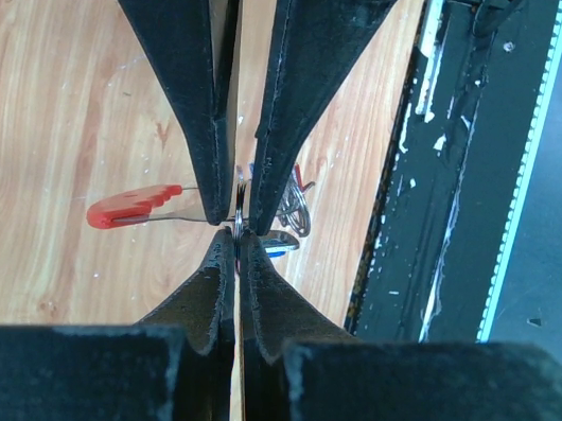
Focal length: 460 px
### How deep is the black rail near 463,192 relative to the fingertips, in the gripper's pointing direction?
About 18.3 cm.

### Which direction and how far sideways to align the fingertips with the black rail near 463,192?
Approximately 20.7 cm to the right.

